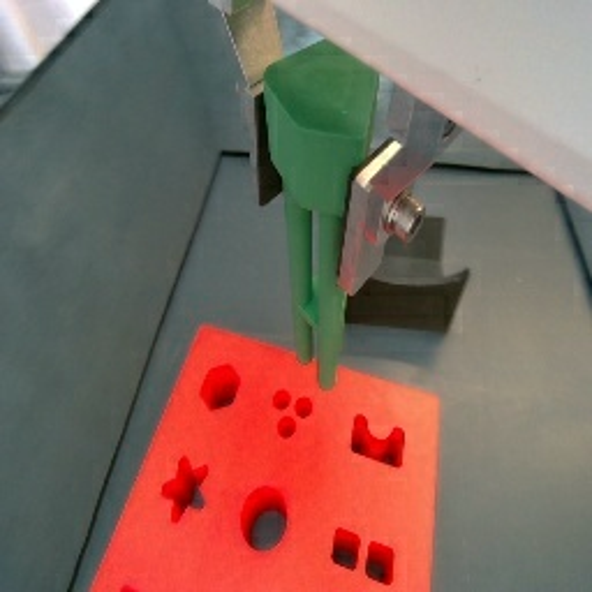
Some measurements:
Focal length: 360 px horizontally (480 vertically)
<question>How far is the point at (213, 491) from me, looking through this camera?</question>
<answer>The point at (213, 491) sits 286 millimetres from the camera.</answer>
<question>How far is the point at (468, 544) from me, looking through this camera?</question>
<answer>The point at (468, 544) sits 302 millimetres from the camera.</answer>
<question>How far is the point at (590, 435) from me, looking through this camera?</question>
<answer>The point at (590, 435) sits 340 millimetres from the camera.</answer>
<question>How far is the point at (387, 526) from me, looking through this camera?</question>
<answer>The point at (387, 526) sits 267 millimetres from the camera.</answer>
